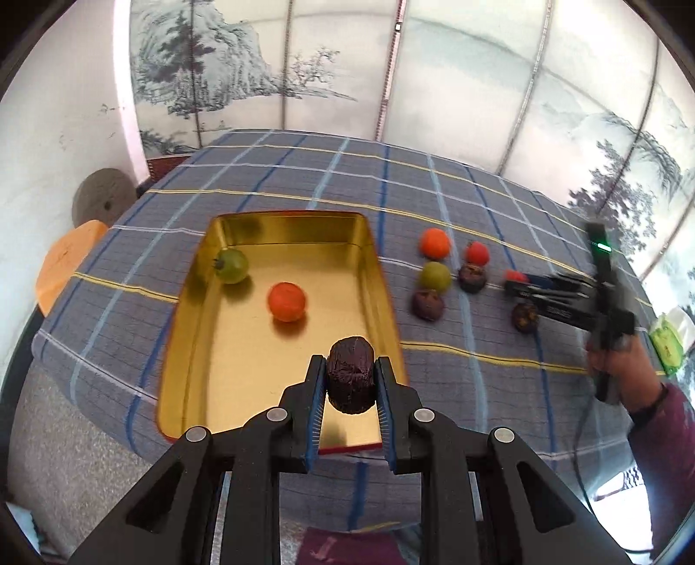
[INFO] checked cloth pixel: (435, 196)
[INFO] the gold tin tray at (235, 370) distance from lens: 0.212 m
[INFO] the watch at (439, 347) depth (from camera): no watch in this image
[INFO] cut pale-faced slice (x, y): not in view
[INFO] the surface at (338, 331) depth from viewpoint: 0.249 m
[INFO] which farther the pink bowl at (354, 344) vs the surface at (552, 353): not visible
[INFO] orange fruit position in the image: (286, 301)
